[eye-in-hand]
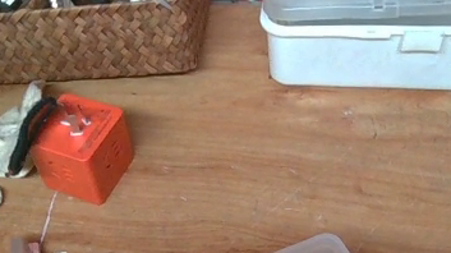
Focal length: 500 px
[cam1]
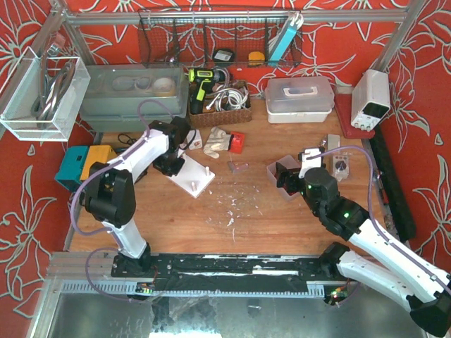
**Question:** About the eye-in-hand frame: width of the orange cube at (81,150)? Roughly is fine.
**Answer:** 8 centimetres

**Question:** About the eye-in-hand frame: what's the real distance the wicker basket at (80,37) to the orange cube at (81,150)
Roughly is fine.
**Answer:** 15 centimetres

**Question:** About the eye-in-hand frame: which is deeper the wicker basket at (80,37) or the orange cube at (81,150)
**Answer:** The wicker basket

